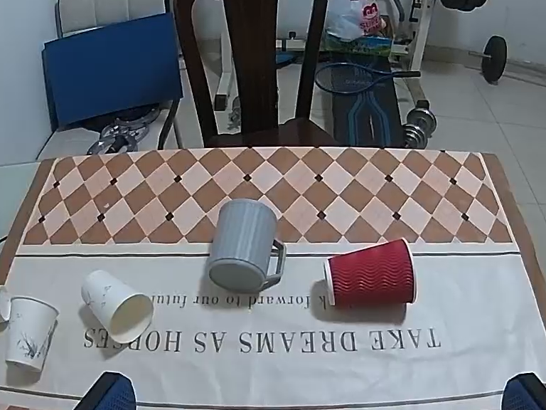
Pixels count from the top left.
**After a pan to centre the red ribbed cup @ [370, 275] that stops halfway, on which side of centre does the red ribbed cup @ [370, 275] remain, right or left?
[a] left
[b] right**
b

**If the robot turned its wrist camera as little as possible so that the red ribbed cup @ [370, 275] ended up dead centre, would it turn right or left?
[a] left
[b] right**
b

